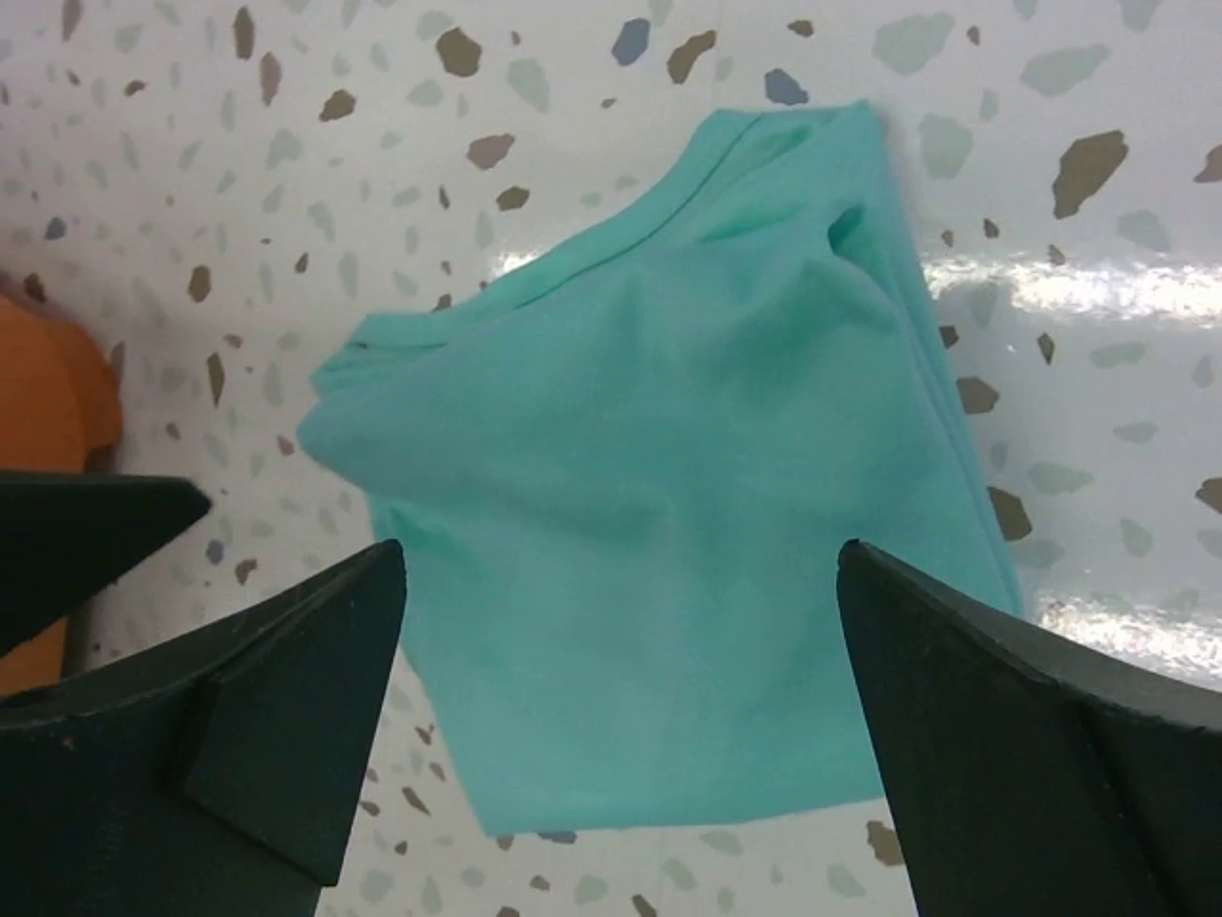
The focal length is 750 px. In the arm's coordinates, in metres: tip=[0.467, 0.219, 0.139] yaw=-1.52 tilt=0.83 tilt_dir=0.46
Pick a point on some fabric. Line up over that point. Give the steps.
Fabric: at (621, 457)
Where the gripper would land: (749, 489)
Error right in the image ≈ -0.043 m
Error up in the image ≈ 0.008 m
Image right, in the arm's axes = (cos(yaw), sin(yaw)) = (cos(-1.52), sin(-1.52)) = (0.051, -0.999)
Image up, in the arm's axes = (-sin(yaw), cos(yaw)) = (0.999, 0.051)
Move = error right * image right + error up * image up = -0.043 * (0.051, -0.999) + 0.008 * (0.999, 0.051) = (0.006, 0.043) m
Goal = tip + move = (0.467, 0.219) + (0.006, 0.043) = (0.473, 0.262) m
Distance to move = sqrt(0.006^2 + 0.043^2) = 0.043 m
Lined up already (within 0.02 m)? 0.043 >= 0.02, so no
